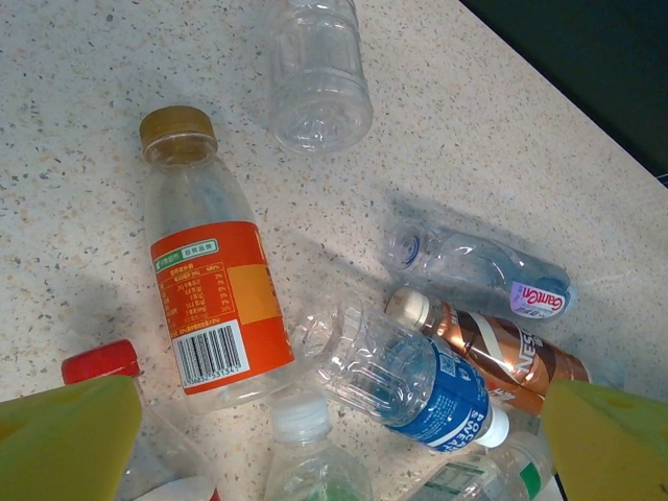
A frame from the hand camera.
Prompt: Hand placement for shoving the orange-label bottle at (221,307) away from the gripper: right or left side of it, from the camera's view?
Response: Right.

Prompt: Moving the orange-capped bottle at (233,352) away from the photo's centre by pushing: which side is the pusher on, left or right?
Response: Right.

